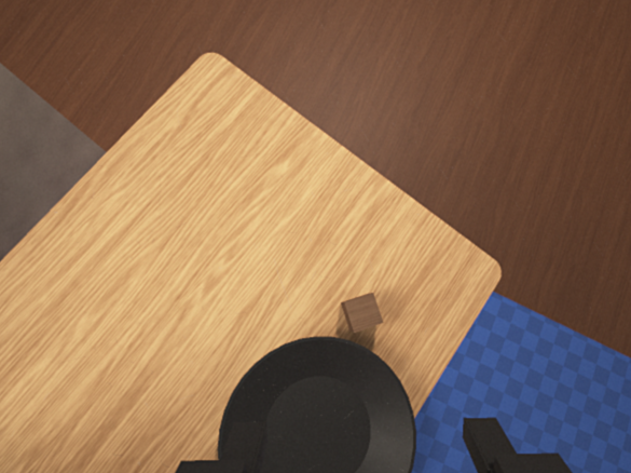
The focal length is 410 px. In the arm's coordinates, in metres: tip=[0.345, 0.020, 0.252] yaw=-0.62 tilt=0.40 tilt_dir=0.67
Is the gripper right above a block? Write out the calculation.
Block: at (361, 312)
Spot straight below the gripper: (323, 361)
Error right in the picture: about 0.034 m
Error up in the picture: about 0.044 m
Picture right, in the arm's axes = (cos(yaw), sin(yaw)) = (cos(-0.62), sin(-0.62)) = (0.814, -0.581)
Picture up, in the arm's axes = (-sin(yaw), cos(yaw)) = (0.581, 0.814)
Move = error right * picture right + error up * picture up = 0.034 * (0.814, -0.581) + 0.044 * (0.581, 0.814) = (0.053, 0.016) m
New position = tip + move = (0.345, 0.020) + (0.053, 0.016) = (0.398, 0.036) m
Length of the move = sqrt(0.053^2 + 0.016^2) = 0.055 m
Lined up (within 0.02 m)? 0.055 >= 0.02, so no
